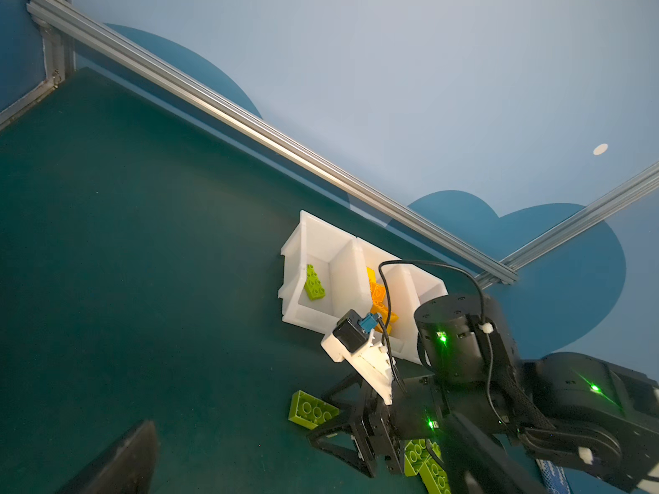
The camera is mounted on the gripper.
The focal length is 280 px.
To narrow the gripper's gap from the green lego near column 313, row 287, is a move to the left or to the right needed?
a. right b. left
a
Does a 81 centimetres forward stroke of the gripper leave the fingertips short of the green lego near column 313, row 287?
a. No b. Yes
a
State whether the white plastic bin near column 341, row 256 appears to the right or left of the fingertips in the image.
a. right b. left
a
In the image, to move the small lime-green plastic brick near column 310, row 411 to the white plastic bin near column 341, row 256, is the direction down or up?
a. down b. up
b
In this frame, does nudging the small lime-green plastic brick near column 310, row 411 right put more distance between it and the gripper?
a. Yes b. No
a
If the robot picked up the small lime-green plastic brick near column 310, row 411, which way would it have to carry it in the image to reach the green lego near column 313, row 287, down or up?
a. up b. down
a
